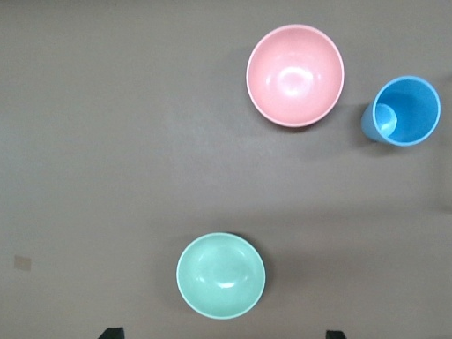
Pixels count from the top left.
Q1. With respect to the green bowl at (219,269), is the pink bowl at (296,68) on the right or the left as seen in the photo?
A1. Right

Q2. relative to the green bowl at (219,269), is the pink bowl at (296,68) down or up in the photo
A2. Up

